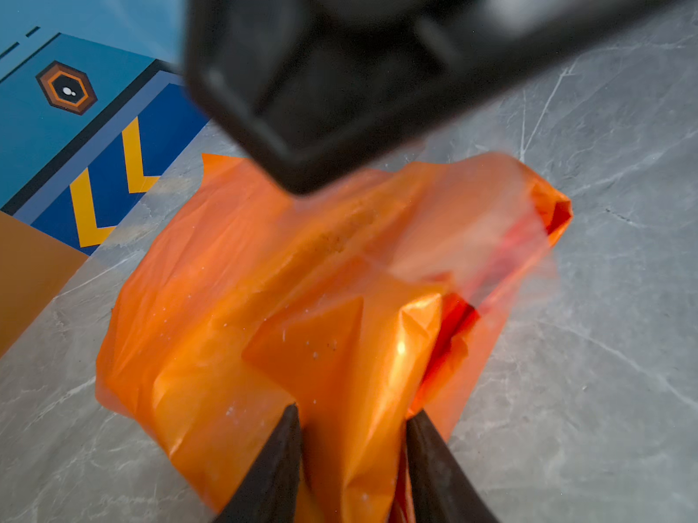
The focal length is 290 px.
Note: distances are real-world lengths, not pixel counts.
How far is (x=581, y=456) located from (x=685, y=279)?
96mm

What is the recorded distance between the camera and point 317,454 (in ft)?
0.283

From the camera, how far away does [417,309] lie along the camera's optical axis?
8.1cm

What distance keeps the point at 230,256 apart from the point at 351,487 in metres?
0.099

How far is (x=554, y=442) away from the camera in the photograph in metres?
0.129

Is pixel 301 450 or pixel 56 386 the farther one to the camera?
pixel 56 386

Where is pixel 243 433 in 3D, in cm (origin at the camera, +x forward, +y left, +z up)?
(10.3, 3.6, -5.6)

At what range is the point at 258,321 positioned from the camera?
121mm

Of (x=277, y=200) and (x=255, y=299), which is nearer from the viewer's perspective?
(x=255, y=299)

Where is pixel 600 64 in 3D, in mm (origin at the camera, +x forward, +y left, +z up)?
(216, -191, 140)

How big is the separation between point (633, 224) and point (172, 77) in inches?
19.90

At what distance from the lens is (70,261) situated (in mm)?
366

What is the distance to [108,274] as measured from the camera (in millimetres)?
322

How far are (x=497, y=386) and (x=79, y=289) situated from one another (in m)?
0.415

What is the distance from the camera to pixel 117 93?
35.6 centimetres

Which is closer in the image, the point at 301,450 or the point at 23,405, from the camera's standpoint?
the point at 301,450

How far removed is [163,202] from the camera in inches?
13.92
